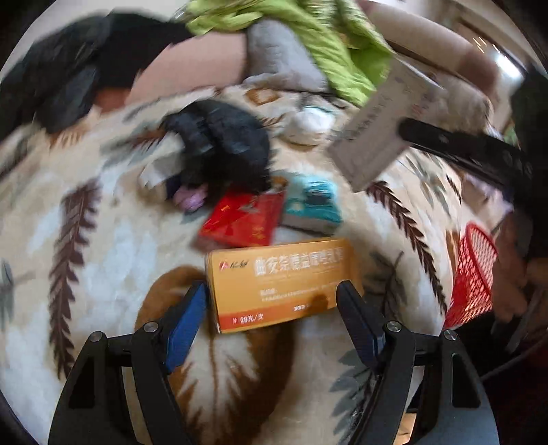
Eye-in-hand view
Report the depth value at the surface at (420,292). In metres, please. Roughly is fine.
0.17 m
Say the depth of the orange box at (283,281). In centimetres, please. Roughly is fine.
12 cm
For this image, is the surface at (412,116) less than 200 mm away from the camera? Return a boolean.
true
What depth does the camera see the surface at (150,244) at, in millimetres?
153 mm
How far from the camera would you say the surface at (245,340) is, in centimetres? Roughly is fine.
12 cm
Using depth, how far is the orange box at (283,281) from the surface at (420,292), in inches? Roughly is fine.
6 in
